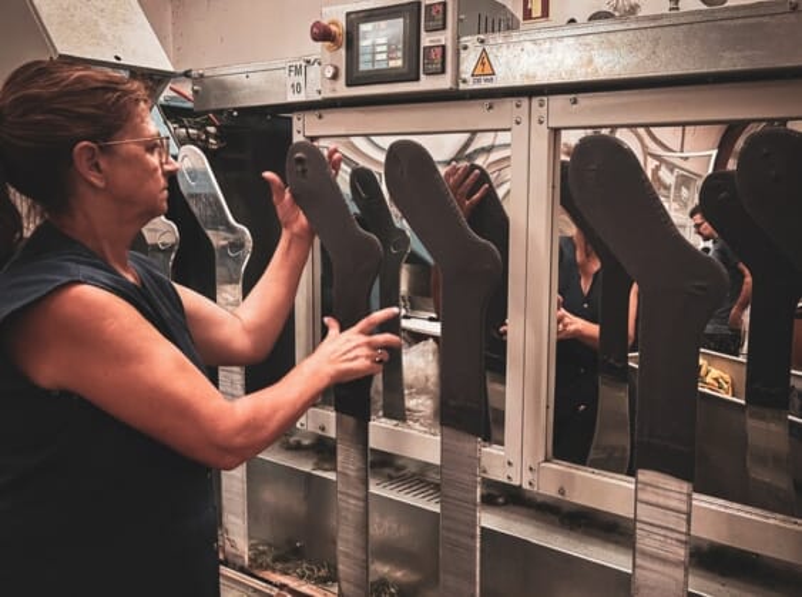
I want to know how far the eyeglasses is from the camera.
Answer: 2.13m
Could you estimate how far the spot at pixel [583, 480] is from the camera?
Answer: 2.36m
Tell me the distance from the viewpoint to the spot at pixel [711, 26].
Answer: 2.11m
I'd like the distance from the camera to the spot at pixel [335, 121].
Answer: 2.66m
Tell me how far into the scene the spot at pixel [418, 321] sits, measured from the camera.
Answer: 2.92m
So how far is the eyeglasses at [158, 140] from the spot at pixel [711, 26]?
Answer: 0.99m
